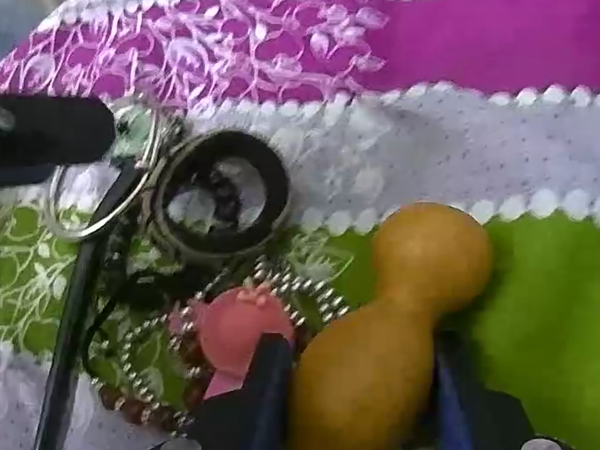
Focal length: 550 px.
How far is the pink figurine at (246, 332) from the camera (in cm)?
14.9
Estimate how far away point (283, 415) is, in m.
0.101
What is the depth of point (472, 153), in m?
0.155
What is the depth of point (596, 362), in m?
0.118
